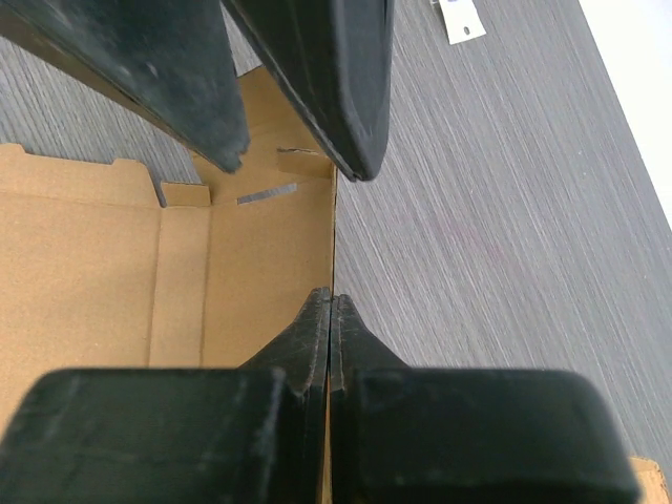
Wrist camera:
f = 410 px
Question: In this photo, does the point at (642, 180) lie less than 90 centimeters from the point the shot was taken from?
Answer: Yes

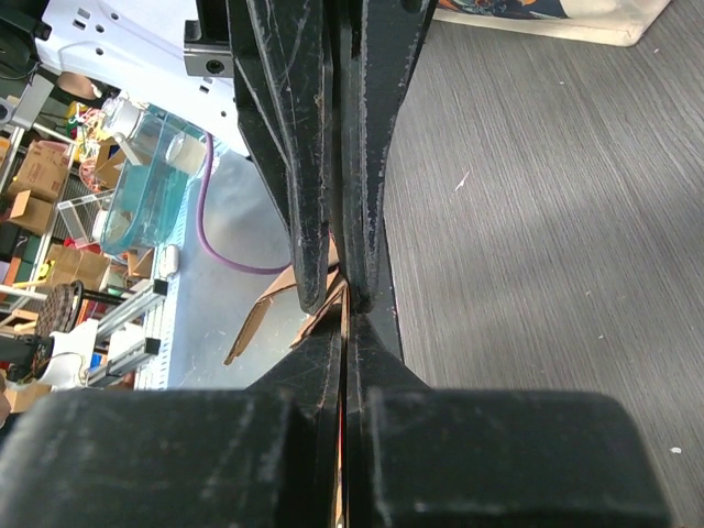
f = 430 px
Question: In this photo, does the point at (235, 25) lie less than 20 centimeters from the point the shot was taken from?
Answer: Yes

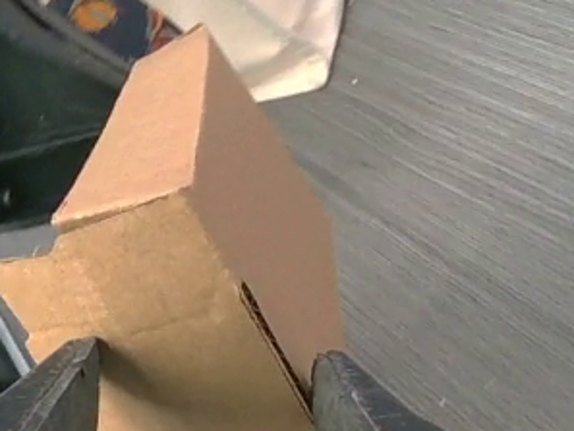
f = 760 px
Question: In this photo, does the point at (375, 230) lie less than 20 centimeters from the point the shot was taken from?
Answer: No

